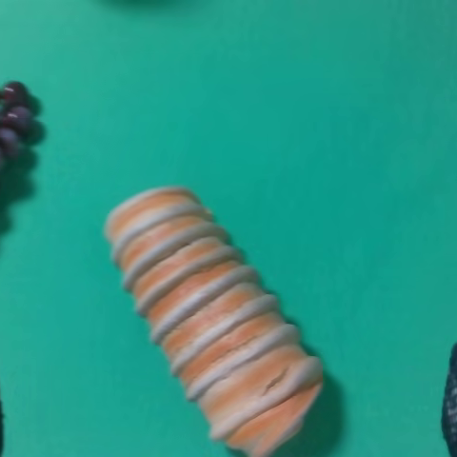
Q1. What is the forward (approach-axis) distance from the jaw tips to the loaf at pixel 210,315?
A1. About 0.140 m along the axis.

